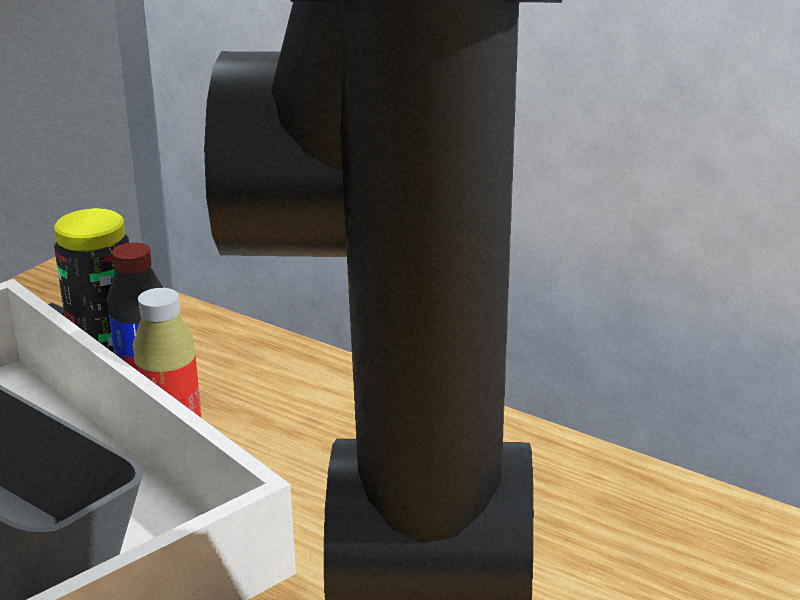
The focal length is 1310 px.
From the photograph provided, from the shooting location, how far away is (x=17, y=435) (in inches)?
36.22

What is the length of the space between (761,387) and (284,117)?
655mm

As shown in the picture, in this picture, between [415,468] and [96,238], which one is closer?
[415,468]

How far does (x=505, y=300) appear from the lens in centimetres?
62.2

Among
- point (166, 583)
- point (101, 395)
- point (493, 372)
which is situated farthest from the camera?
point (101, 395)

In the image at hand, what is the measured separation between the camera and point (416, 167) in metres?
0.55

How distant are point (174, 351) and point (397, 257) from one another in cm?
43.8

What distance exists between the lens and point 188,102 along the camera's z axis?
138.5 centimetres

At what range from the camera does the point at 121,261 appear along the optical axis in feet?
3.38

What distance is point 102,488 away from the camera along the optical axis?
900 mm

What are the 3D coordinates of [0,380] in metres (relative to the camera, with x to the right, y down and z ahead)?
(-0.342, 0.069, 1.118)

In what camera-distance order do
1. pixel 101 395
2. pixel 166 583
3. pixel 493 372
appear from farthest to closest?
pixel 101 395 > pixel 166 583 > pixel 493 372

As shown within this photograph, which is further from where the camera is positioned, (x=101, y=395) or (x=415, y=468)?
(x=101, y=395)

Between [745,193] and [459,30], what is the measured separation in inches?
23.46

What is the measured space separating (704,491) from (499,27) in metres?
0.54

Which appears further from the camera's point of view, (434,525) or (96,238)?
(96,238)

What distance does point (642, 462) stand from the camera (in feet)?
3.30

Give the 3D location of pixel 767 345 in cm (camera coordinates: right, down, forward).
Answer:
(30.9, 3.8, 109.9)

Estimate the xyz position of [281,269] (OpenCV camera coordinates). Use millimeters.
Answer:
(-127, -33, 1404)

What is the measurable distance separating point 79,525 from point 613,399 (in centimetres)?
56.9

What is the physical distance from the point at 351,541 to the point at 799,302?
1.745 ft

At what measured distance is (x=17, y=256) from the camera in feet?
10.61

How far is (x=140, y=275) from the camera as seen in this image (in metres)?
1.04
